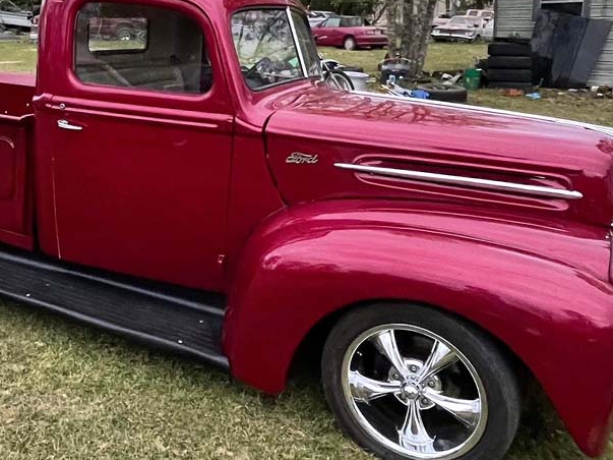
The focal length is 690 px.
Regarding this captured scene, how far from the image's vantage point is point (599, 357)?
2.41 metres

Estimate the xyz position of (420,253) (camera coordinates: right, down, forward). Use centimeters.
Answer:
(41, 9, 258)

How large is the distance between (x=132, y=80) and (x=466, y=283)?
185cm

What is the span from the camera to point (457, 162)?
112 inches

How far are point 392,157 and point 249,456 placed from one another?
136 centimetres

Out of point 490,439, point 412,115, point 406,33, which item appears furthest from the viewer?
point 406,33

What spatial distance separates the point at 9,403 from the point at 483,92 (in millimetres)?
13143

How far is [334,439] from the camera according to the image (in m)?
2.95

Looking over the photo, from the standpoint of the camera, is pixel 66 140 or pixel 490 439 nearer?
pixel 490 439

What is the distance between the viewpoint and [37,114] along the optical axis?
3.35 meters

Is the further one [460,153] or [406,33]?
[406,33]

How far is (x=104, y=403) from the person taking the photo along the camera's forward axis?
3076mm

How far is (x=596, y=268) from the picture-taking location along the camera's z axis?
101 inches

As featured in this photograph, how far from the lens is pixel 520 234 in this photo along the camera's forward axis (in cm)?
266

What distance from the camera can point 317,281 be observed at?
2668 mm

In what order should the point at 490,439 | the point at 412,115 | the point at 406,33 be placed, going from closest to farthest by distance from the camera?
1. the point at 490,439
2. the point at 412,115
3. the point at 406,33

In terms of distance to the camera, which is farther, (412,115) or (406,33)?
(406,33)

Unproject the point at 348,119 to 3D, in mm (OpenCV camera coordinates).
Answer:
(177, -479, 3010)

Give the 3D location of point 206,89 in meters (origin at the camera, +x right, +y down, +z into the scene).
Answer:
(-0.45, -0.64, 3.08)

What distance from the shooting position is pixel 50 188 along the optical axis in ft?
11.4

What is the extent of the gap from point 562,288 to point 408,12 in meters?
13.7

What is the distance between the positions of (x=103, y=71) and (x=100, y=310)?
3.86 feet

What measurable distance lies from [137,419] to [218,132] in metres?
1.32
